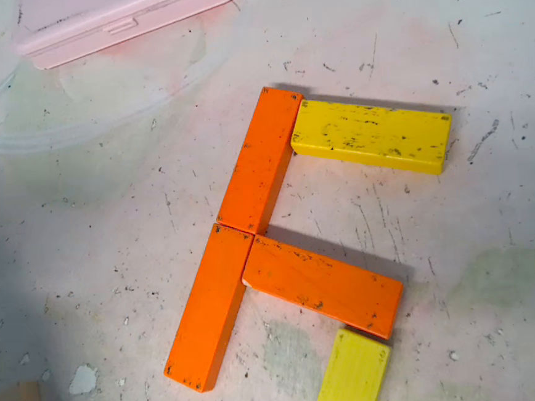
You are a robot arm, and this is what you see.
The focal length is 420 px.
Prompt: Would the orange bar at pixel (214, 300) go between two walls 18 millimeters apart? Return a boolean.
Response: false

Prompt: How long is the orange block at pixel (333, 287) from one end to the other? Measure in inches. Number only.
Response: 3.5

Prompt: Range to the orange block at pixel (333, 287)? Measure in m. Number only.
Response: 0.231

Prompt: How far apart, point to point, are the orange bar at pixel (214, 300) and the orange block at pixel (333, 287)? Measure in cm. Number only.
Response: 7.2

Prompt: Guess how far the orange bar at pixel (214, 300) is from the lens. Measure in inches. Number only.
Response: 9.8

